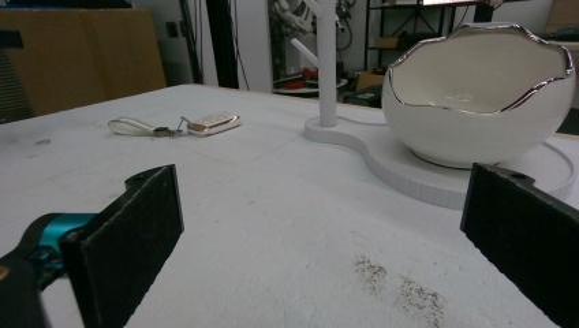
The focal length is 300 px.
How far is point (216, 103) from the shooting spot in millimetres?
550

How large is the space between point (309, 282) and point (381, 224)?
0.234 feet

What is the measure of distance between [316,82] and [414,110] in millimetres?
3216

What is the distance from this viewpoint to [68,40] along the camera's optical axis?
5.281 ft

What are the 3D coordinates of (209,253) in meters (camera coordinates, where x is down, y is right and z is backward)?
(0.058, -0.051, -0.191)

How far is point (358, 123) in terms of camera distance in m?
0.358

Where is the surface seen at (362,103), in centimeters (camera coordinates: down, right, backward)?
(-32.9, 40.0, -161.5)

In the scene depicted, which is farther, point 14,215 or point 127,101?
point 127,101

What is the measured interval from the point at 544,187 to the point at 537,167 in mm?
34

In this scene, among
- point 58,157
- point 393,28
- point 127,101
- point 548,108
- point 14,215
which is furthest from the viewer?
point 393,28

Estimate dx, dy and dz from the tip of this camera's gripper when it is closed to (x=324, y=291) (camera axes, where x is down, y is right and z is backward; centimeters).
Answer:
(6.2, 1.0, -4.7)

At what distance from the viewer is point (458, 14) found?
2.557 metres

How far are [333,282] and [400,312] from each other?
3.6 centimetres

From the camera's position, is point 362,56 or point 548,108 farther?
point 362,56

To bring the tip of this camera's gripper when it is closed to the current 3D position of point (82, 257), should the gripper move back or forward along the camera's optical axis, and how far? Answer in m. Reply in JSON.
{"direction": "back", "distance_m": 0.060}

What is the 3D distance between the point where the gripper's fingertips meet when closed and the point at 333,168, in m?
0.177

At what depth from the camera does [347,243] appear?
19.1 centimetres

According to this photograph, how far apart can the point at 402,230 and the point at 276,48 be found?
3.162 metres

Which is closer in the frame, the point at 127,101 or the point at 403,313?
the point at 403,313

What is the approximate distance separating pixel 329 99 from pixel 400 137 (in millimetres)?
114

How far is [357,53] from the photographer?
3.160 m

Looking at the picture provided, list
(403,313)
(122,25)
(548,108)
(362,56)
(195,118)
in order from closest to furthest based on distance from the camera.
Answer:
1. (403,313)
2. (548,108)
3. (195,118)
4. (122,25)
5. (362,56)

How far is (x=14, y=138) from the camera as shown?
17.01 inches

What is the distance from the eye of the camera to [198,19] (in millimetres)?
1636

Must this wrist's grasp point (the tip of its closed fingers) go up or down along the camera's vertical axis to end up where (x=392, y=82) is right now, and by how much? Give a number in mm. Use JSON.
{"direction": "up", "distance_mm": 73}

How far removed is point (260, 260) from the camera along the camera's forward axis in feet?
0.599

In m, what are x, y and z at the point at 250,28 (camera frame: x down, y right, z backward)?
(-0.967, -0.274, -2.111)
